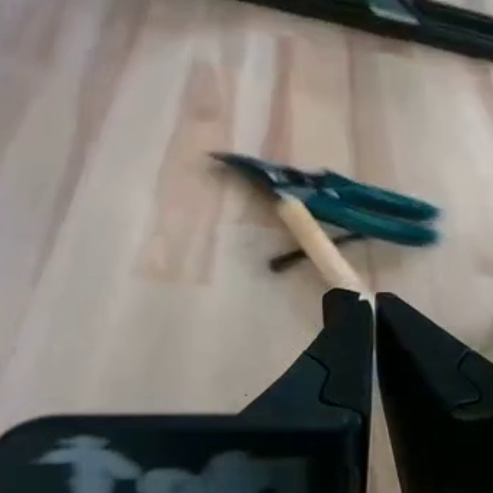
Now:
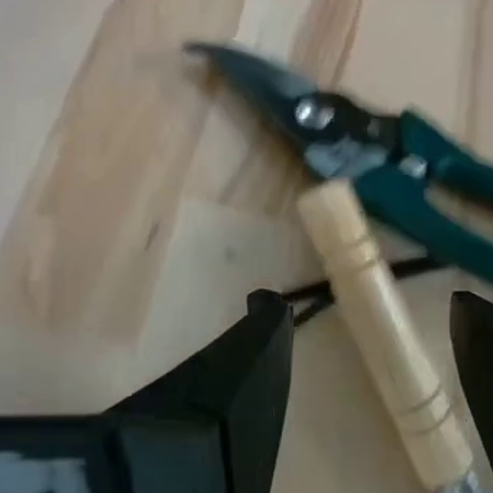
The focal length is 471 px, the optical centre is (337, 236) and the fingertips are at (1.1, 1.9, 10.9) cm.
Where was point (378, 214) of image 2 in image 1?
[319, 217]
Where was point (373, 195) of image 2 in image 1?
[314, 206]
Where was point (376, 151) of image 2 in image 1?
[312, 189]
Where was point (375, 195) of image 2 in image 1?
[316, 208]
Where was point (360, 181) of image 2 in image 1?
[307, 202]
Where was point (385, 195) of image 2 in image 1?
[321, 208]
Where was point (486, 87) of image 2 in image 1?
[364, 155]
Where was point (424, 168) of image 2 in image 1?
[336, 193]
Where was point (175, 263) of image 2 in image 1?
[222, 251]
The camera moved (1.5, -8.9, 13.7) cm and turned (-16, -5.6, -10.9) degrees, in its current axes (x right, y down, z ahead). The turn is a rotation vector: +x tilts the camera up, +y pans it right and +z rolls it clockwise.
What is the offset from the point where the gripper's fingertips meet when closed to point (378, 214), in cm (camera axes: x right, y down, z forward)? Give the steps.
Match in image 1: (319, 217)
Lens distortion: small
Without the rotation = (319, 217) rotated by (16, 5.6, 10.9) degrees = (383, 82)
Shift in y = 82 - 214 = -132 px
Pixels from centre = 82 - 236 = -154 px
Depth = (focal length · move down - pixels from centre · move ahead) / shift = (471 · (-8.9) - (-154) · 13.7) / (-132) = (-4191.9 - (-2109.8)) / (-132) = -2082.1 / (-132) = 15.8 cm
Right of the camera = (x - centre x) · depth / focal length = (378 - 337) · 15.8 / 471 = 1.4 cm
Down from the camera = (y - centre y) · depth / focal length = (214 - 236) · 15.8 / 471 = -0.7 cm
Offset = (right, down, depth) - fingertips = (1.4, -0.7, 15.8) - (1.1, 1.9, 10.9) = (0.3, -2.6, 4.9) cm
Would the fingertips close on that exact spot? no
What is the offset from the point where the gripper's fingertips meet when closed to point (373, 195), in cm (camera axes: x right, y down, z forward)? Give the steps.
Match in image 1: (314, 206)
Lens distortion: small
Without the rotation = (314, 206) rotated by (16, 5.6, 10.9) degrees = (380, 69)
Shift in y = 69 - 195 = -126 px
Pixels from centre = 69 - 236 = -167 px
Depth = (focal length · move down - pixels from centre · move ahead) / shift = (471 · (-8.9) - (-167) · 13.7) / (-126) = (-4191.9 - (-2287.9)) / (-126) = -1904 / (-126) = 15.1 cm
Right of the camera = (x - centre x) · depth / focal length = (373 - 337) · 15.1 / 471 = 1.2 cm
Down from the camera = (y - centre y) · depth / focal length = (195 - 236) · 15.1 / 471 = -1.3 cm
Offset = (right, down, depth) - fingertips = (1.2, -1.3, 15.1) - (1.1, 1.9, 10.9) = (0.1, -3.2, 4.2) cm
Would the fingertips close on that exact spot? no
